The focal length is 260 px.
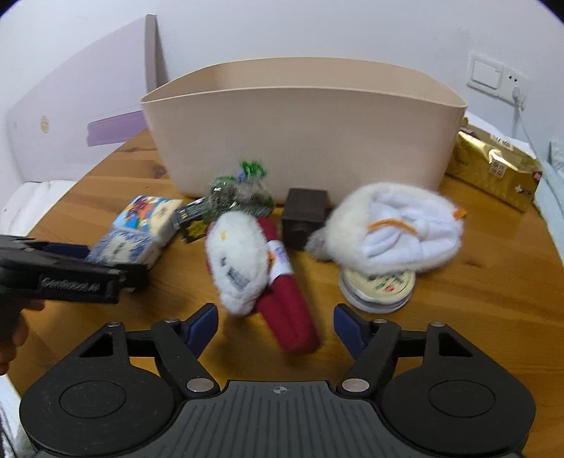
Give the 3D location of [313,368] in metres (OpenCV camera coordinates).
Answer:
(0.021, 0.074, 0.148)

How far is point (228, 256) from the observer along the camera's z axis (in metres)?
0.155

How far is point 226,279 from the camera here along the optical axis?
0.153 m

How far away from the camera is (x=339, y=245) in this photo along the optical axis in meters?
0.159

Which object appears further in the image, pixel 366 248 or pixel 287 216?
pixel 287 216

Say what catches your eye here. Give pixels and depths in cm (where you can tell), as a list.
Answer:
- white cat plush (243, 260): 15.3 cm
- brown box (305, 215): 19.4 cm
- beige plastic bin (303, 130): 17.4 cm
- green-tied bag (243, 197)
- gold package (493, 165): 22.5 cm
- round tin (377, 285): 16.0 cm

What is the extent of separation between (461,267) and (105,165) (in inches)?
21.19

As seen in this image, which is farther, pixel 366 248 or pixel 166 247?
pixel 166 247

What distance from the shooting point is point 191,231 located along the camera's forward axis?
0.731ft

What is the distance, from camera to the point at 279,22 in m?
0.436

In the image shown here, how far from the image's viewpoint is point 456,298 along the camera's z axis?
0.169 metres

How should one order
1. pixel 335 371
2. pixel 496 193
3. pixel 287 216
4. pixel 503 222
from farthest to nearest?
pixel 496 193
pixel 503 222
pixel 287 216
pixel 335 371

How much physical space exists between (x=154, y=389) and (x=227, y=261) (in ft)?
0.350

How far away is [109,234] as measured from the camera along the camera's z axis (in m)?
0.215

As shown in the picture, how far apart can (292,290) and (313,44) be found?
1.888 feet

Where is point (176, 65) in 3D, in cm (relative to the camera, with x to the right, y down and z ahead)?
(-29.3, -51.5, 57.2)

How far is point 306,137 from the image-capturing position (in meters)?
0.178

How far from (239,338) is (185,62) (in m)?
0.732
